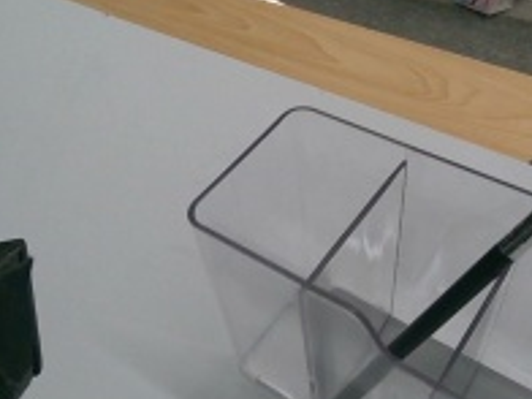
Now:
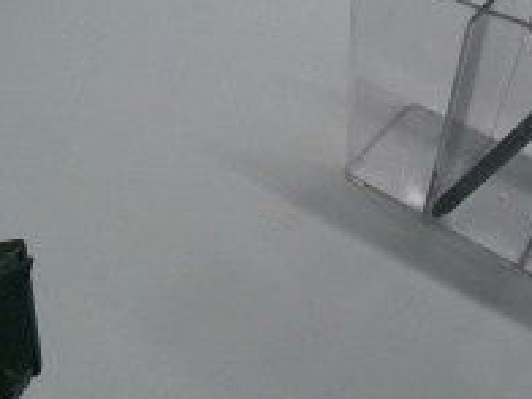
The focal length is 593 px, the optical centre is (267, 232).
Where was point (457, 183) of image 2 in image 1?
out of view
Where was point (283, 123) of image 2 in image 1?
[181, 304]
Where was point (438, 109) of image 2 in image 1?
[297, 345]
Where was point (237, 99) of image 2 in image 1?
[137, 275]
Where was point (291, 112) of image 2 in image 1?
[190, 290]
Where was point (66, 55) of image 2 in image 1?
out of view
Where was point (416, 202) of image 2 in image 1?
out of view
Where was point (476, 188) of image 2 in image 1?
out of view
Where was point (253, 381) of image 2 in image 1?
out of view
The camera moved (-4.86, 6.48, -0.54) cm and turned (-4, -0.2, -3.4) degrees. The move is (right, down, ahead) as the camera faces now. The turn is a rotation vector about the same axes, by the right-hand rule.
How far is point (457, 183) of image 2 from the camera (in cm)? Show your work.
In image 1: out of view, so can't triangulate
Depth: about 21.7 cm
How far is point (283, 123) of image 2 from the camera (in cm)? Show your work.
In image 1: (181, 304)
Lens distortion: small
With the camera's turn undone = (181, 304) rotated by (4, 0.2, 3.4) degrees = (181, 257)
Disparity in y = 257 - 123 = 134 px
Pixels from centre = 257 - 232 = 25 px
Depth = (focal length * move down - pixels from centre * move ahead) / disparity = (593 * 6.48 - 25 * (-0.54)) / 134 = (3842.64 - (-13.5)) / 134 = 3856.14 / 134 = 28.8 cm
